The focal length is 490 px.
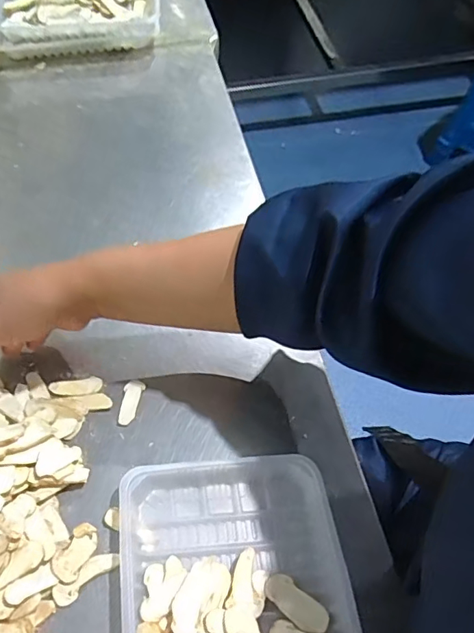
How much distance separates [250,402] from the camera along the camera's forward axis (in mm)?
453

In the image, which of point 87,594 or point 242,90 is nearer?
point 87,594

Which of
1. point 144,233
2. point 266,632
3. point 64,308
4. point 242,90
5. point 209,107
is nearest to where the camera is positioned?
point 266,632

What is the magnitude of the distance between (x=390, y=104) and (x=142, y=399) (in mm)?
2076

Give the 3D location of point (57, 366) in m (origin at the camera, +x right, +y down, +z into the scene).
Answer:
(-0.178, 0.051, 0.462)

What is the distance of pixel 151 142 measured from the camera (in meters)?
0.668

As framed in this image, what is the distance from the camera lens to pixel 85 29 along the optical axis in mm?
745

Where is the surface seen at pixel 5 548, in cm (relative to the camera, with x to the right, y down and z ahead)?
(-16.8, 16.7, 31.3)

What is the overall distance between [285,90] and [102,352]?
162.6 centimetres

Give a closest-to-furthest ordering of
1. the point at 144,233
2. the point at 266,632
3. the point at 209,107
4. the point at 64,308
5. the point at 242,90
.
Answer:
the point at 266,632 → the point at 64,308 → the point at 144,233 → the point at 209,107 → the point at 242,90

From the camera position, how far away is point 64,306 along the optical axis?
1.249 feet

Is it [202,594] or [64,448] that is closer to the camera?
[202,594]

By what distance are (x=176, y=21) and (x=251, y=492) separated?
0.719 meters

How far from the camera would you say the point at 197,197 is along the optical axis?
0.610 m

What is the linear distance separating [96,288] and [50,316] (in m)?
0.045

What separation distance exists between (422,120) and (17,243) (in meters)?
1.999

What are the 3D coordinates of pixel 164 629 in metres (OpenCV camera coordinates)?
(-0.052, 0.223, 0.314)

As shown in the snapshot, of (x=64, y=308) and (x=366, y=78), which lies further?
(x=366, y=78)

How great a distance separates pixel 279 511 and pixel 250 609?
80mm

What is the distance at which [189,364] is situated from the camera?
469 mm

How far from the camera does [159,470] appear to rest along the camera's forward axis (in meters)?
0.380

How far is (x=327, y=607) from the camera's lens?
342 millimetres

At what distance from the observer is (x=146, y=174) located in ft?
2.054
